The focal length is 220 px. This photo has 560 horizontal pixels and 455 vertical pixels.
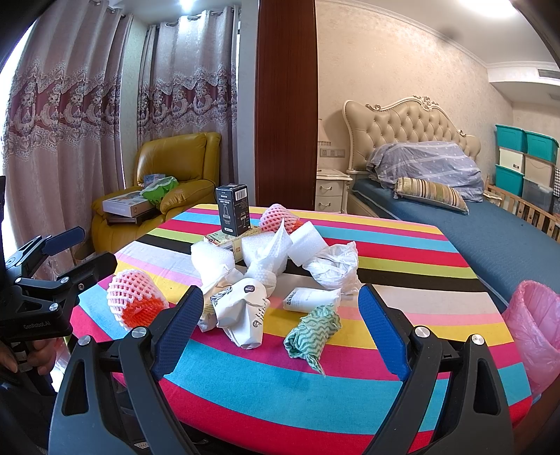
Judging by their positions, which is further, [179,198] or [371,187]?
[371,187]

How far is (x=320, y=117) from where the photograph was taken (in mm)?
1846

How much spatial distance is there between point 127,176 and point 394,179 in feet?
7.638

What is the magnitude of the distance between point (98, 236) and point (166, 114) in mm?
1336

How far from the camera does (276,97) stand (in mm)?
771

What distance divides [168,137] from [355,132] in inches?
68.12

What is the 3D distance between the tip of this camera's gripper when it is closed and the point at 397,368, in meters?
0.082

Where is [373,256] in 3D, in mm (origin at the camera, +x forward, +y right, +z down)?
(391, 179, 50)

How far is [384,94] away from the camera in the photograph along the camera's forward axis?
173.4 centimetres

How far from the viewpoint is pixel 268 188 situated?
0.924 meters

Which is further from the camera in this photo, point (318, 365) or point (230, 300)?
point (230, 300)

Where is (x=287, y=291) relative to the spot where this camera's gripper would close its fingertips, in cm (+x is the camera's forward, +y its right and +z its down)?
(18.0, 0.7, 5.2)

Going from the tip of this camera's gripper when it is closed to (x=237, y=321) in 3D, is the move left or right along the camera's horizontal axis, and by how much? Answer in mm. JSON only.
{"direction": "left", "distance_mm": 50}

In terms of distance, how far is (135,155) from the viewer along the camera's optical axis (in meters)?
1.657

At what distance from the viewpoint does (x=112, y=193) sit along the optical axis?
51.92 inches

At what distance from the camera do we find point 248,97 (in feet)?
4.653

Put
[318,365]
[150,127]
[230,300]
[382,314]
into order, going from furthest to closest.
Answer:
1. [150,127]
2. [230,300]
3. [318,365]
4. [382,314]

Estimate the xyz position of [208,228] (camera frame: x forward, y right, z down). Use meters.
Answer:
(0.528, -0.185, -0.005)

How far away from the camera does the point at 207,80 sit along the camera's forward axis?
1557 mm

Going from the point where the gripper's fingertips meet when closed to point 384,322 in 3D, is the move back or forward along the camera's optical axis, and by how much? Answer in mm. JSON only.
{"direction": "back", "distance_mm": 47}

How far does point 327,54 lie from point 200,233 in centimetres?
221.2

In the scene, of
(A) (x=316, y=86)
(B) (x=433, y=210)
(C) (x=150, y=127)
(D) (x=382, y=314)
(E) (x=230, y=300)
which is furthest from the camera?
(C) (x=150, y=127)

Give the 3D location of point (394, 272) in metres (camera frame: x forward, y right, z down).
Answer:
(0.341, 0.201, 0.073)

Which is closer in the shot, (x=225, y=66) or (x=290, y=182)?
(x=290, y=182)

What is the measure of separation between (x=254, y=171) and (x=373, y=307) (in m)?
0.872

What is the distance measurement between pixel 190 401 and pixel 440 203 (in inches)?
58.99

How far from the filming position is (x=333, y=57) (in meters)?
1.618
